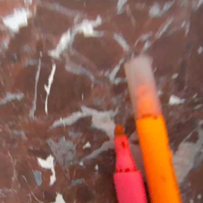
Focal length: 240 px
Distance of the point at (67, 43) from the lens, in millimeters? A rough figure will do. Write numbers in words.
One hundred seventy-one millimetres

How far into the scene is the point at (22, 61), counting from the camera, in millimeters? A rough figure will do. Write numbers in words.
One hundred sixty-three millimetres

How far is the point at (138, 177) from me, looking through this camera, in millimeters? A rough figure will do. Write numbers in words.
One hundred forty-six millimetres

What distance separates the point at (67, 43) from the point at (113, 2), in millimeters? A rough figure will do. Write numbers in words.
Forty-three millimetres

Is it more than 80 millimetres from the camera to the point at (113, 2)?
Yes

How far away from the viewer does the point at (146, 78) sit, in millimeters? A rough figure will do. Write numbers in words.
One hundred sixty-one millimetres

Is the camera more than 370 millimetres away from the point at (162, 143)?
No

